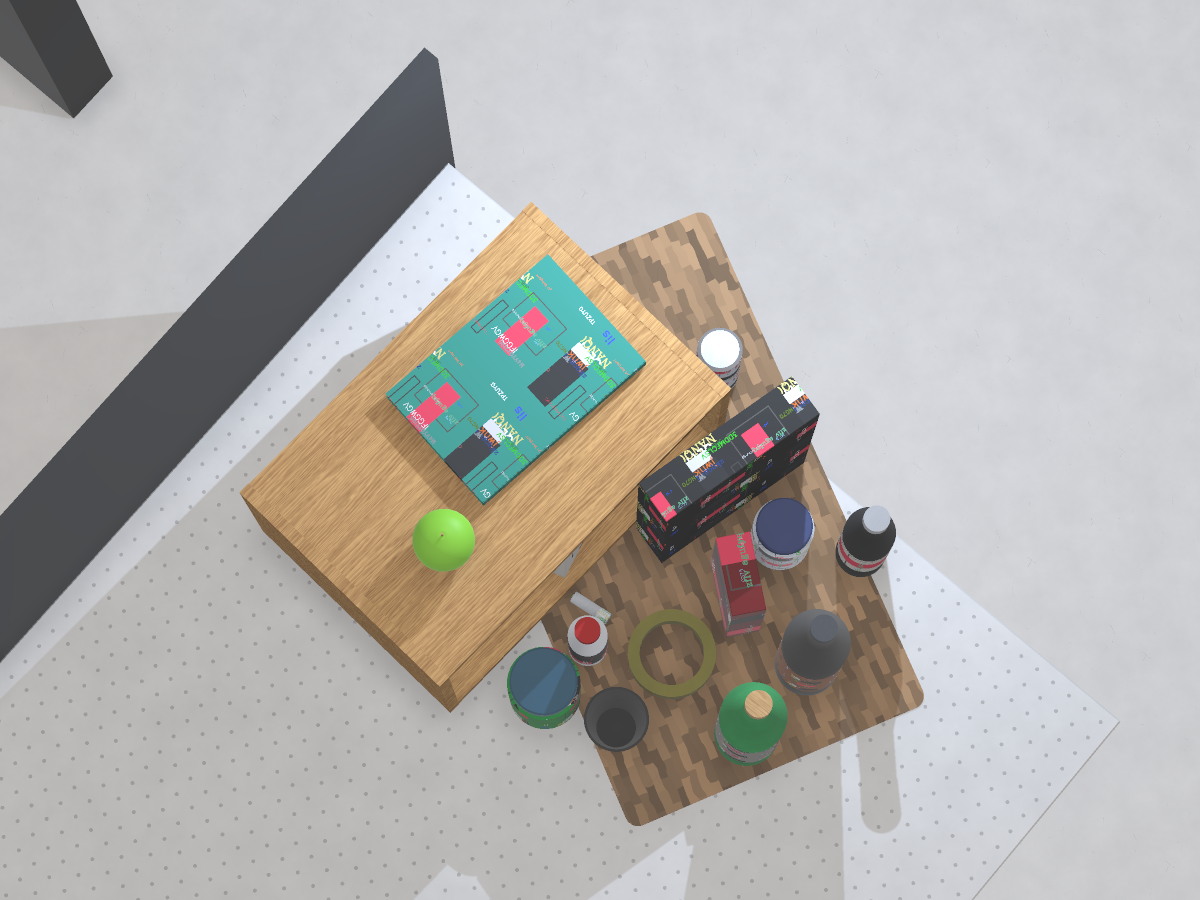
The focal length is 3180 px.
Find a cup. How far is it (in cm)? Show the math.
Location: (616, 719)
Edge pixels: (584, 719), (648, 719)
Apparent size = 648 − 584 = 64 px
True size ≈ 7.4 cm
Depth = focal length × true size / apparent size = 3180 × 7.4 / 64 = 367.7 cm
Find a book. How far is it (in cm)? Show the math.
Location: (515, 379)
Edge pixels: (434, 449), (596, 308)
Apparent size = √((596 − 434)² + (449 − 308)²) = 215 px
True size ≈ 24.2 cm
Depth = focal length × true size / apparent size = 3180 × 24.2 / 215 = 357.9 cm
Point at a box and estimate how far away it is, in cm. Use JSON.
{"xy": [725, 469], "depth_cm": 351.7}
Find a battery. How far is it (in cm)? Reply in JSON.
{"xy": [590, 607], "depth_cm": 376.0}
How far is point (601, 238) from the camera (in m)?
4.580
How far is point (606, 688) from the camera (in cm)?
366.4
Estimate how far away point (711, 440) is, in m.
3.523
